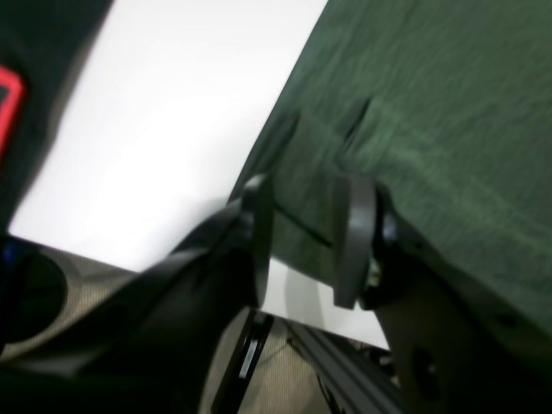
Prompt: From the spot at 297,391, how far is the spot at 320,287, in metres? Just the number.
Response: 0.896

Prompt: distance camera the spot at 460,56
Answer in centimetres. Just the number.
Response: 20.9

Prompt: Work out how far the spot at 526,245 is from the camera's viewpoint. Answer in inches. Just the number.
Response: 9.0

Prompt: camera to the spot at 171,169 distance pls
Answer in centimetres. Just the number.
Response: 16.8

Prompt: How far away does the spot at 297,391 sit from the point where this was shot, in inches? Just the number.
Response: 36.5

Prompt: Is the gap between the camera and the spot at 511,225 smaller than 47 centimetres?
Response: Yes

